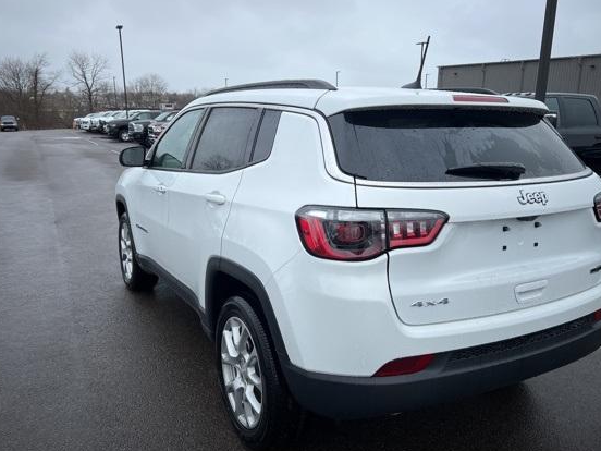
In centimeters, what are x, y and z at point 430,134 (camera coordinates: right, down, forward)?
(58, -41, 236)

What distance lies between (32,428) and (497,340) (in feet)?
8.19

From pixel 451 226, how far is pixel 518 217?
1.18 feet

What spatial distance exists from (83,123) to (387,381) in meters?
52.0

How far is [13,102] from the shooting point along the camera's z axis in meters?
73.6

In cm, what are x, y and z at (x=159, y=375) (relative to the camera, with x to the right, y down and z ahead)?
(-94, 100, 352)

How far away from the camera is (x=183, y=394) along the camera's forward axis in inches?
129

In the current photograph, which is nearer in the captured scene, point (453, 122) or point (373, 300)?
point (373, 300)

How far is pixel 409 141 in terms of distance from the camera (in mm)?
2301

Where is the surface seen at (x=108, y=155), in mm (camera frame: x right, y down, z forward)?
(-7960, -2906, 22188)

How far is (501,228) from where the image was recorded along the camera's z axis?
224cm

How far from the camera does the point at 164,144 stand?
4.26 meters

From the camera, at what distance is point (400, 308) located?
2080 mm

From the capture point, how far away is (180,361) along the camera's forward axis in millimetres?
3728

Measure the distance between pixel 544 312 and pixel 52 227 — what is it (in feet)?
25.2

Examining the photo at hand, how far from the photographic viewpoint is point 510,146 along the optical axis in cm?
254

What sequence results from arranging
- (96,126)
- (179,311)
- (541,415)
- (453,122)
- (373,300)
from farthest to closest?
(96,126), (179,311), (541,415), (453,122), (373,300)

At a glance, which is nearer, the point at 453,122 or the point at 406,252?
the point at 406,252

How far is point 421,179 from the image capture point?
2183mm

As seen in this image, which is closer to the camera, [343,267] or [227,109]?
[343,267]

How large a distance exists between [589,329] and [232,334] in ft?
6.04

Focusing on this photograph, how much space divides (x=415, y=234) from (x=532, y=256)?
2.18ft

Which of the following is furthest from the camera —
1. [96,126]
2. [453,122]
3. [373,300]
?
[96,126]
